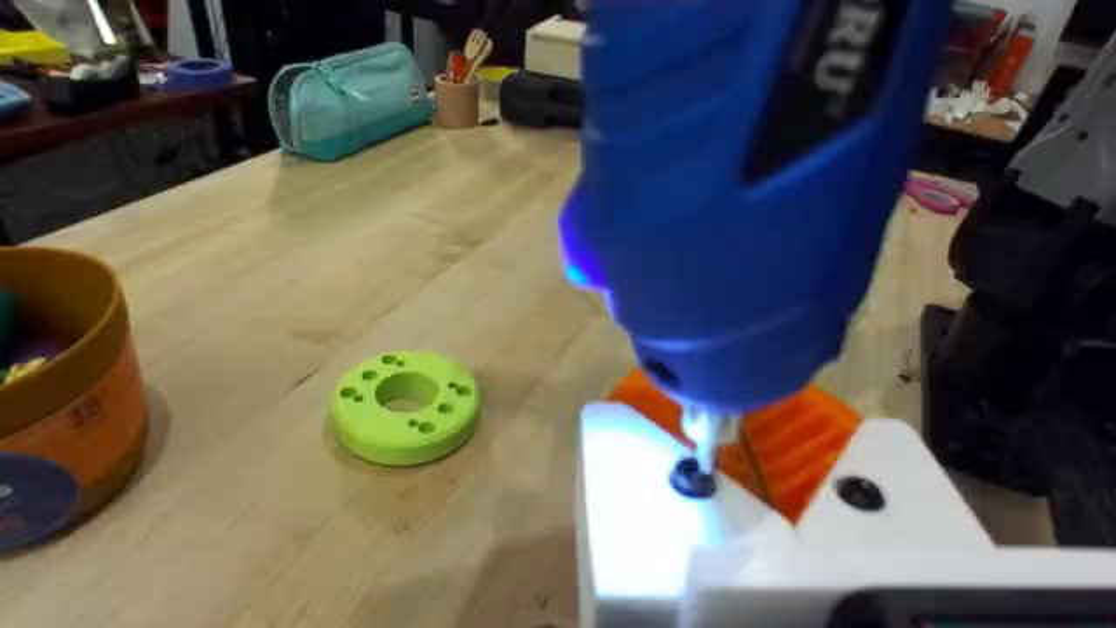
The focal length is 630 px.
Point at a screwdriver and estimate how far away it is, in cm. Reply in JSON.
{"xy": [750, 194], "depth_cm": 9.5}
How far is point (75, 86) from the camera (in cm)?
106.1
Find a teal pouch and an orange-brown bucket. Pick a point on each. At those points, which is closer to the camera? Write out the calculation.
Teal pouch: at (349, 96), depth ≈ 72.5 cm
Orange-brown bucket: at (63, 393), depth ≈ 28.0 cm
Compare the depths: 28.0 < 72.5
Answer: orange-brown bucket
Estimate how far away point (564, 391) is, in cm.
42.7
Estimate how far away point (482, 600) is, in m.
0.300
